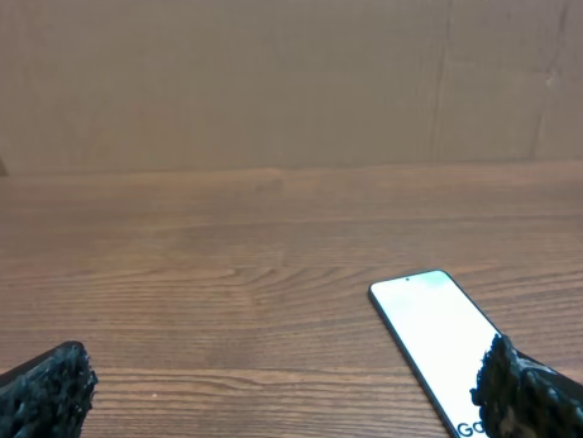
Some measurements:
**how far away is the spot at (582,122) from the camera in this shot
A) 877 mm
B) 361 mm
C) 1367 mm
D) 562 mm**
D

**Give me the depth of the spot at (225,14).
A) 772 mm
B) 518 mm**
B

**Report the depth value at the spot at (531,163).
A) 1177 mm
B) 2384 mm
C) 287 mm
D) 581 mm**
D

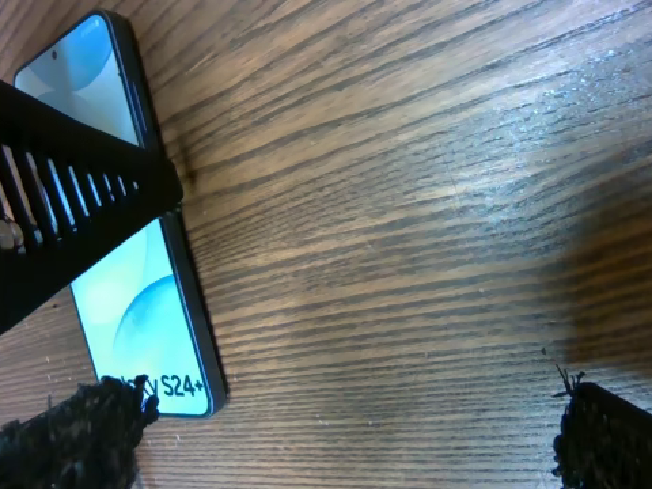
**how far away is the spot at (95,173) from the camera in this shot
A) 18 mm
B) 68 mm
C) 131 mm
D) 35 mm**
C

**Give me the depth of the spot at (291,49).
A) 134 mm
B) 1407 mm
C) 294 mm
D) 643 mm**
A

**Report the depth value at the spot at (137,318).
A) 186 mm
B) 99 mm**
A

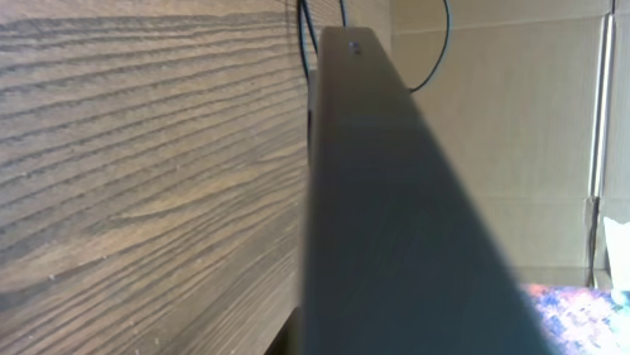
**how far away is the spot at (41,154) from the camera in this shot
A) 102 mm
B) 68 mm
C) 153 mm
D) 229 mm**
C

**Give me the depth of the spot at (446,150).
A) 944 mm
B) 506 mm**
A

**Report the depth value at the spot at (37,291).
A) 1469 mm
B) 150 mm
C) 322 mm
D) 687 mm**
B

